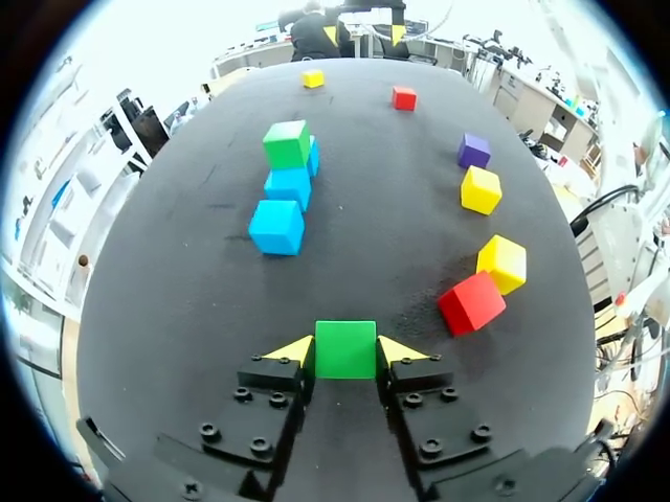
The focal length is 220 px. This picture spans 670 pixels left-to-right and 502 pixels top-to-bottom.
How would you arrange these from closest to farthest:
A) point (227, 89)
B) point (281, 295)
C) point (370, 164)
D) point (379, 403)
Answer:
point (379, 403)
point (281, 295)
point (370, 164)
point (227, 89)

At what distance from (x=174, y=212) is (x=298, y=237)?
0.173 m

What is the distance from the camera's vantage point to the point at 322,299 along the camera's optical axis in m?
0.149

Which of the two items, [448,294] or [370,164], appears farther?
[370,164]

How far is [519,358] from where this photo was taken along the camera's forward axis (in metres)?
0.116

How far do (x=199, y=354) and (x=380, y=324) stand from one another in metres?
0.139

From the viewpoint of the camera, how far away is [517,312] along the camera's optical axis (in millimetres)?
134

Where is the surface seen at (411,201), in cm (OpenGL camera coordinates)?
(6.0, 4.9, -18.6)

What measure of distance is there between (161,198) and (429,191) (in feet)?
1.082

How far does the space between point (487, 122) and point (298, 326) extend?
41.6 cm

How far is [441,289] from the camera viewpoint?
5.83 inches

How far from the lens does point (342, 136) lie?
0.237 m

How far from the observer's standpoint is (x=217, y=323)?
0.466 ft

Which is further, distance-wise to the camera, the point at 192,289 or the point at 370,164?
the point at 370,164

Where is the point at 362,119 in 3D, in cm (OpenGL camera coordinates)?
(2.4, 18.5, -25.8)

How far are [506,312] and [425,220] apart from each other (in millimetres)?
103

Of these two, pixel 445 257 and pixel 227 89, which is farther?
pixel 227 89

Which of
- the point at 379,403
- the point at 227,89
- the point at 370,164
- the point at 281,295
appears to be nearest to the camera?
the point at 379,403

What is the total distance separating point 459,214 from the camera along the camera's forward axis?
0.178 m

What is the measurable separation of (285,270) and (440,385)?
0.428ft

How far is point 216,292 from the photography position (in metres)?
0.154

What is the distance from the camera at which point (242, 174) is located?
0.216m

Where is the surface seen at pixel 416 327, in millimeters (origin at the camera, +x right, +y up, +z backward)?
(48, -48, -137)
